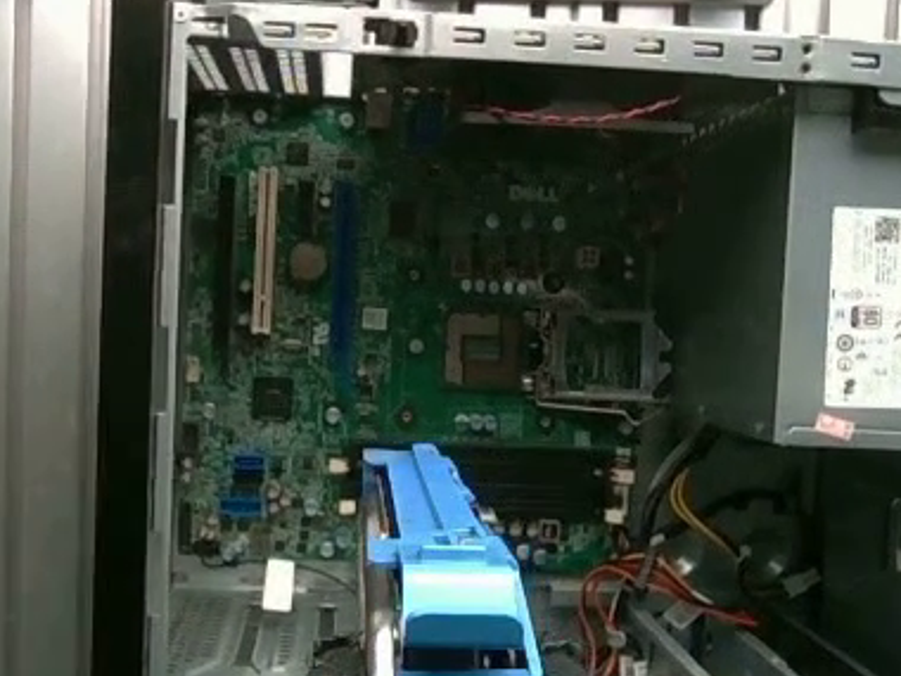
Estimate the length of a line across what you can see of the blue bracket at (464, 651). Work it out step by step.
Real span: about 2.0 cm
Edge pixels: (401, 659), (535, 644)
Span in the image = sqrt((535 - 401)^2 + (659 - 644)^2) = 135 px
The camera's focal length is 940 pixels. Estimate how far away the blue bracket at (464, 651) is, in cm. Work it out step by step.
Depth = focal length * real span / span in the image = 940 * 2.0 / 135 = 13.9 cm
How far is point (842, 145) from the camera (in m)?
0.359
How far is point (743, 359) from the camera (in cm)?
39.7
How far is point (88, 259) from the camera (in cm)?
50.6
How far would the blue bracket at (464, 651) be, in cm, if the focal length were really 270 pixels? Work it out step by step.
Depth = focal length * real span / span in the image = 270 * 2.0 / 135 = 4.0 cm
